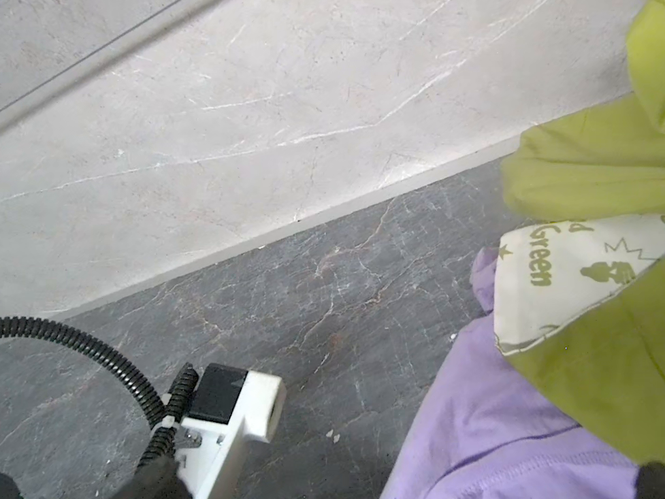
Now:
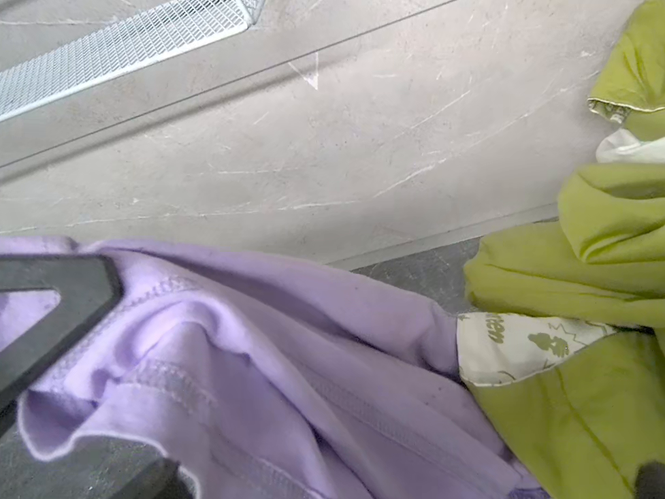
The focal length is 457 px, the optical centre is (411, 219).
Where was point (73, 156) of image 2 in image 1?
[41, 107]
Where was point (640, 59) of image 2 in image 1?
out of view
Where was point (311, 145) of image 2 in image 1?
[301, 61]
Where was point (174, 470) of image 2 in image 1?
on the gripper
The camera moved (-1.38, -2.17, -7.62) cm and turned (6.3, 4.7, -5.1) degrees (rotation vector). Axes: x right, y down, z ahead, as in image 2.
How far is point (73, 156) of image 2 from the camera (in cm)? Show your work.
Same point in image 1: (41, 107)
Lens distortion: small
Without the rotation = (41, 107) rotated by (-6.3, -4.7, 5.1) degrees = (-5, 118)
Disparity in x = -5 − 73 = -78 px
Pixels from centre = -5 − 411 = -416 px
Depth = (focal length × move right − pixels from centre × move ahead) ÷ disparity = (457 × (-1.38) − (-416) × (-7.62)) ÷ (-78) = (-630.66 − 3169.92) ÷ (-78) = -3800.58 ÷ (-78) = 48.7 cm
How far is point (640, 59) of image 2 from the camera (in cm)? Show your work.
Same point in image 1: out of view, so can't triangulate
Depth by eye ≈ 36.5 cm
